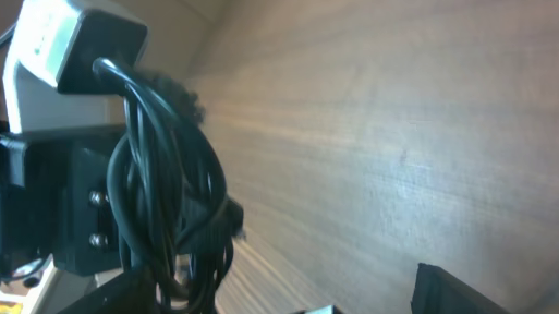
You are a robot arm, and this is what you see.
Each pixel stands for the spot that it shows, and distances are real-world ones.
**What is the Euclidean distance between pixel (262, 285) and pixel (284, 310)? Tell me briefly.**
Straight line: 4.5 cm.

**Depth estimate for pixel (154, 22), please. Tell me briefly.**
It's 84.6 cm away.

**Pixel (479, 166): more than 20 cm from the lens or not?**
Yes.

